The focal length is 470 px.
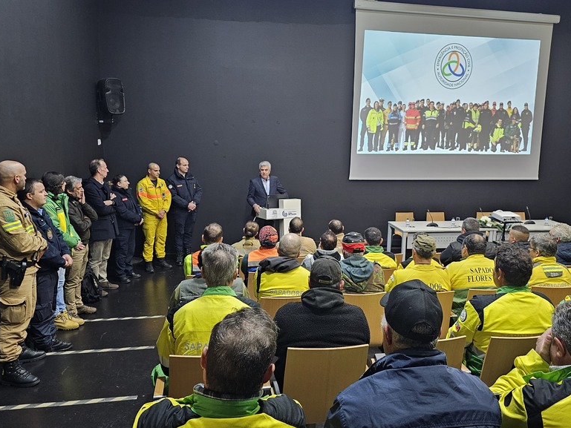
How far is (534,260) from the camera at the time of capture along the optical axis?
149 inches

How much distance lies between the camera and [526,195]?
330 inches

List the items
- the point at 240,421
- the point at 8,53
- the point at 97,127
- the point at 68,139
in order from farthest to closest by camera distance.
1. the point at 97,127
2. the point at 68,139
3. the point at 8,53
4. the point at 240,421

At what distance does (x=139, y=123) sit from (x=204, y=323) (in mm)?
5617

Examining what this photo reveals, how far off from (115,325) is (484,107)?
6.70m

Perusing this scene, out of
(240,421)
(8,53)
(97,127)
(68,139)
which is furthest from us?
(97,127)

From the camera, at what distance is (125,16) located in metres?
7.01

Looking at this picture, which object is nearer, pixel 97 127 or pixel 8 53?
pixel 8 53

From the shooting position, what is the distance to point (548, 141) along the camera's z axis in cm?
825

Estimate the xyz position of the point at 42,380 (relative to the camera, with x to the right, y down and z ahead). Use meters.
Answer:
(-1.82, 1.25, 3.69)

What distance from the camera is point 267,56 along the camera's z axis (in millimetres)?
7413

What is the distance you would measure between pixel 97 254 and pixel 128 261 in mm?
666

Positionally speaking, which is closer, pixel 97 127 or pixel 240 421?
pixel 240 421

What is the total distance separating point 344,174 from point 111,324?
4.51 m

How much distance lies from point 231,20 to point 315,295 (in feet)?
19.7

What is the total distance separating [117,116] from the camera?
718cm

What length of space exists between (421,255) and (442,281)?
0.24m

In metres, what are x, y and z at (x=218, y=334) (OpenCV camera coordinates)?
(-0.19, 0.35, 1.37)

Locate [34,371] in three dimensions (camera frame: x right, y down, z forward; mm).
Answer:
(-1949, 1229, 3832)

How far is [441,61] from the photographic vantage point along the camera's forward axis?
7.68 m

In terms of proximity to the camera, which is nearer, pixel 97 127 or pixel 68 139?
pixel 68 139

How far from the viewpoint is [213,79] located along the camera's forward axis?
290 inches

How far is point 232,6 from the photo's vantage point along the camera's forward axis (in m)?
7.20
